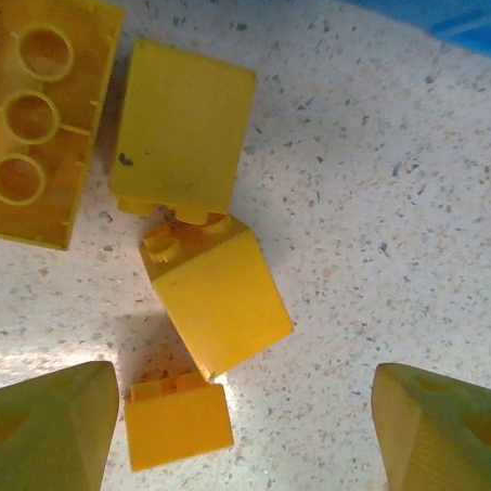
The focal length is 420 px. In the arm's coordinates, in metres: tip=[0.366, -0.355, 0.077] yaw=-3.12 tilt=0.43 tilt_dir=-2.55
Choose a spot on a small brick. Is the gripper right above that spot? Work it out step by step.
Small brick: at (178, 421)
Where the gripper would land: (204, 325)
Gap right in the picture ≈ -0.008 m
Gap up in the picture ≈ -0.033 m
Picture right, in the arm's axes = (cos(yaw), sin(yaw)) = (cos(-3.12), sin(-3.12)) = (-1.000, -0.022)
Picture up, in the arm's axes = (-sin(yaw), cos(yaw)) = (0.022, -1.000)
Move = gap right × picture right + gap up × picture up = -0.008 × (-1.000, -0.022) + (-0.033) × (0.022, -1.000) = (0.007, 0.033) m
Goal = tip + move = (0.366, -0.355) + (0.007, 0.033) = (0.373, -0.322) m
Length of the move = √(0.007² + 0.033²) = 0.034 m
Lined up (within 0.02 m)? 0.034 ≥ 0.02, so no
